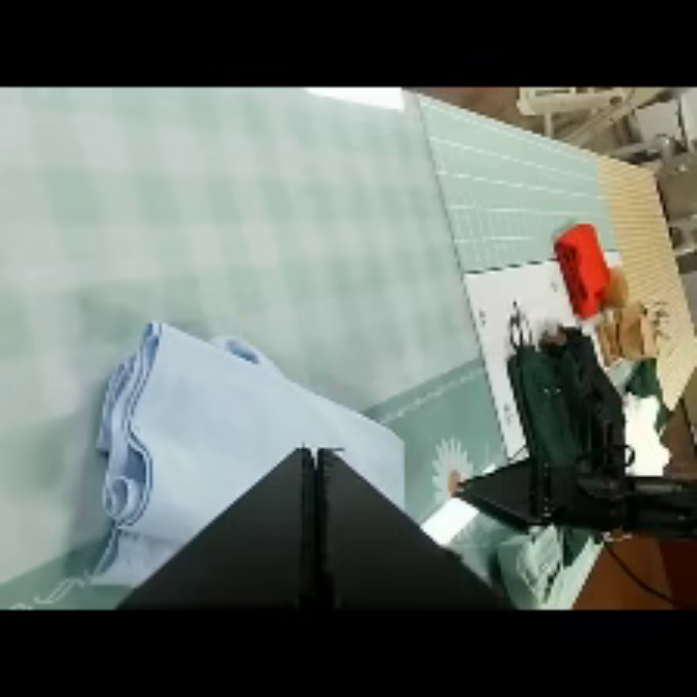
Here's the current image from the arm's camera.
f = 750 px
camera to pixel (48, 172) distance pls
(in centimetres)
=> 47.4
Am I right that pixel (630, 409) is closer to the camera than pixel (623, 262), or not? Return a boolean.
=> True
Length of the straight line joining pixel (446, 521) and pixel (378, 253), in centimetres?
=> 30.7
